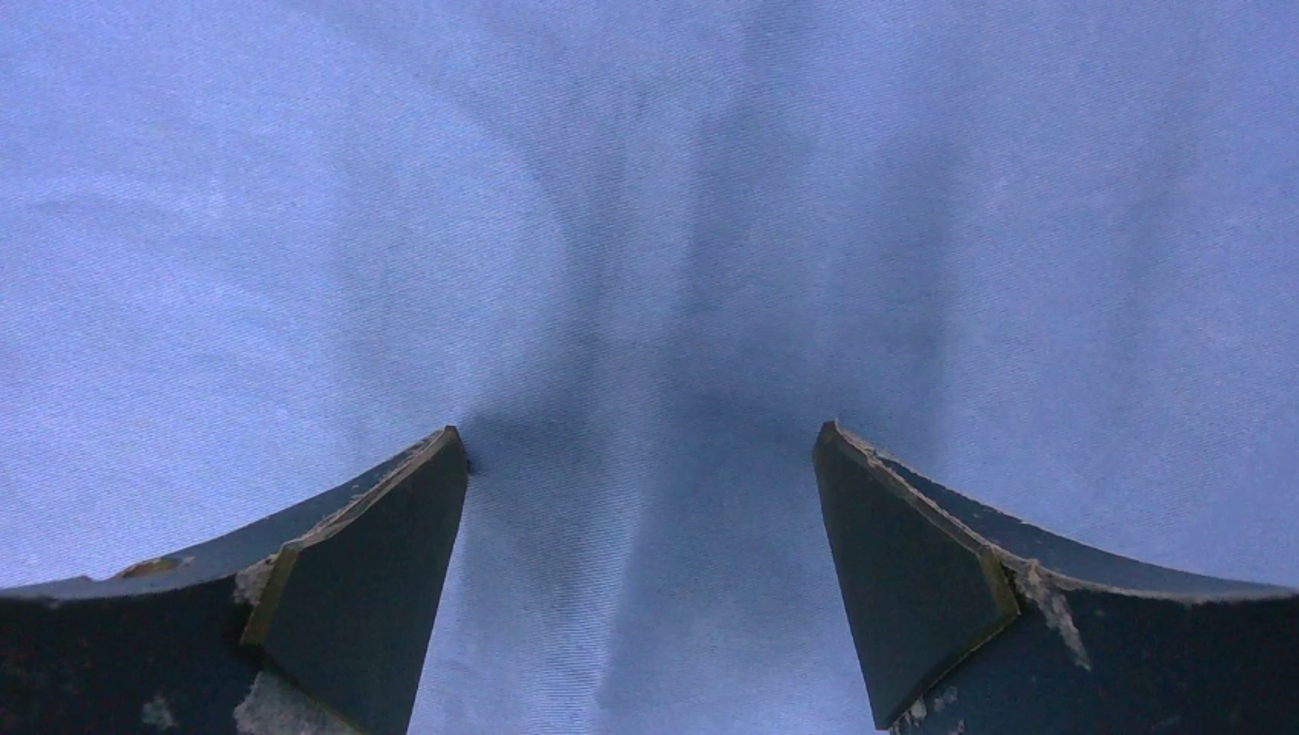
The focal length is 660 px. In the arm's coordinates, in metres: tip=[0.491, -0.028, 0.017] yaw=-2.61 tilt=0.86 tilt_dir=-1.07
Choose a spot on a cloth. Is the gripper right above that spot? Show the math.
Cloth: pixel (624, 233)
Going straight down, the gripper lands at: (638, 440)
Error right in the image ≈ -0.004 m
Error up in the image ≈ 0.049 m
Image right, in the arm's axes = (cos(yaw), sin(yaw)) = (cos(-2.61), sin(-2.61)) = (-0.862, -0.507)
Image up, in the arm's axes = (-sin(yaw), cos(yaw)) = (0.507, -0.862)
Move = error right × image right + error up × image up = -0.004 × (-0.862, -0.507) + 0.049 × (0.507, -0.862) = (0.028, -0.040) m
Goal = tip + move = (0.491, -0.028) + (0.028, -0.040) = (0.519, -0.068) m
Distance to move = √(0.028² + (-0.040)²) = 0.049 m
Lined up (within 0.02 m)? 0.049 ≥ 0.02, so no
